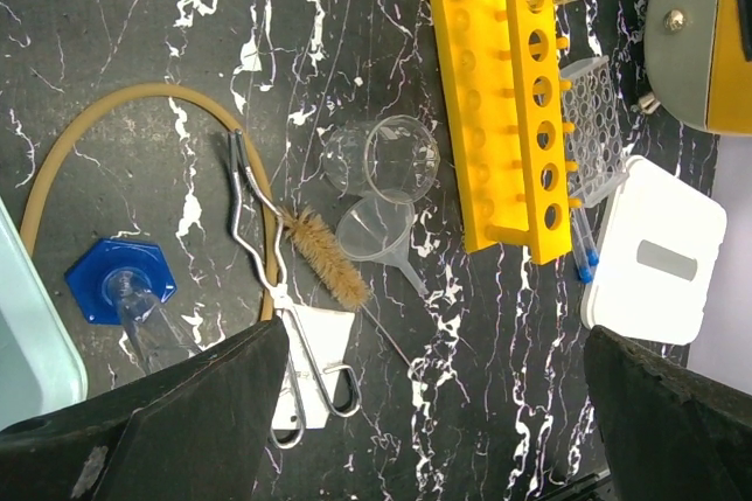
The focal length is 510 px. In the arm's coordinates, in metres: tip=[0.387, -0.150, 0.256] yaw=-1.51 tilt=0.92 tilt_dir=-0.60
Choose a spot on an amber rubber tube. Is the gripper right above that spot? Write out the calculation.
Amber rubber tube: at (144, 90)
Spot straight below the gripper: (209, 234)
Offset right in the image: about -0.031 m
Offset up in the image: about 0.088 m
Image right, in the arm's axes = (cos(yaw), sin(yaw)) = (cos(-1.51), sin(-1.51)) = (0.061, -0.998)
Image up, in the arm's axes = (-sin(yaw), cos(yaw)) = (0.998, 0.061)
Move = offset right * image right + offset up * image up = -0.031 * (0.061, -0.998) + 0.088 * (0.998, 0.061) = (0.086, 0.036) m
New position = tip + move = (0.387, -0.150) + (0.086, 0.036) = (0.473, -0.114) m
Distance to move = sqrt(0.086^2 + 0.036^2) = 0.093 m
Lined up (within 0.02 m)? 0.093 >= 0.02, so no
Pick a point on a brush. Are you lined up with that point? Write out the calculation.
Brush: at (305, 229)
Spot straight below the gripper: (209, 234)
Offset right in the image: about 0.058 m
Offset up in the image: about 0.000 m
Image right, in the arm's axes = (cos(yaw), sin(yaw)) = (cos(-1.51), sin(-1.51)) = (0.061, -0.998)
Image up, in the arm's axes = (-sin(yaw), cos(yaw)) = (0.998, 0.061)
Move = offset right * image right + offset up * image up = 0.058 * (0.061, -0.998) + 0.000 * (0.998, 0.061) = (0.004, -0.058) m
New position = tip + move = (0.387, -0.150) + (0.004, -0.058) = (0.391, -0.208) m
Distance to move = sqrt(0.004^2 + (-0.058)^2) = 0.058 m
Lined up (within 0.02 m)? 0.058 >= 0.02, so no
